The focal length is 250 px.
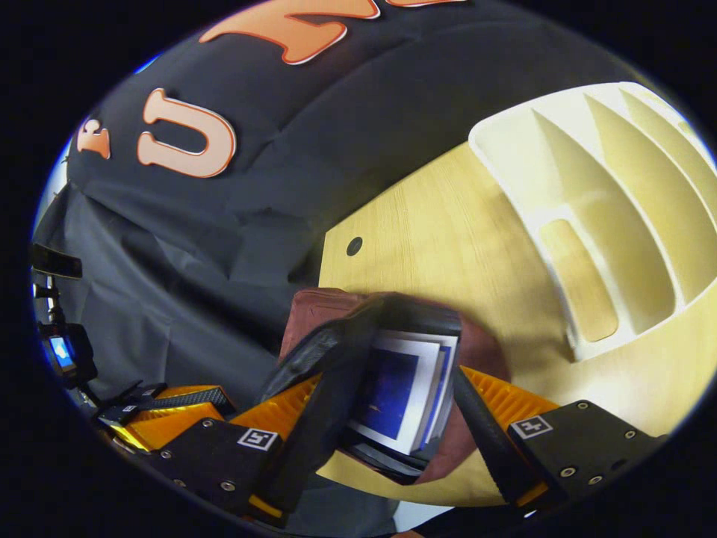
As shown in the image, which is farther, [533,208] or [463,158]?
[463,158]

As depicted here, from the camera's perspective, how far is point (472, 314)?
28.6 cm

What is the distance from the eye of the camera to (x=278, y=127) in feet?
1.152

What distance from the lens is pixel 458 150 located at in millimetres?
415

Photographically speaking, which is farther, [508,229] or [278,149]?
[278,149]

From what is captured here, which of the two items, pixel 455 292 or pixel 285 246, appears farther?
pixel 285 246

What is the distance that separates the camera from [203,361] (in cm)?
58.2

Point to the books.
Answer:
(402,396)

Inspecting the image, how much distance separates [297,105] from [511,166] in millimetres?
348

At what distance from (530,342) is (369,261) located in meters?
0.350

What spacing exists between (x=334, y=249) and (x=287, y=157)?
292 mm

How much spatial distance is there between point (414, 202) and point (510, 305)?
30.6 cm

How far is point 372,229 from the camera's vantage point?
0.533 meters

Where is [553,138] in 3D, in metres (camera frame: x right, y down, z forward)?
(0.179, -0.144, 0.135)

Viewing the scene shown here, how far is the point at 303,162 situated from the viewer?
43.9 cm

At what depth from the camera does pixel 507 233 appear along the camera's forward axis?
0.942ft

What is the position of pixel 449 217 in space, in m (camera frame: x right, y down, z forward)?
(0.154, -0.100, 0.378)

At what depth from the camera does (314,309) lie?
1.151 ft
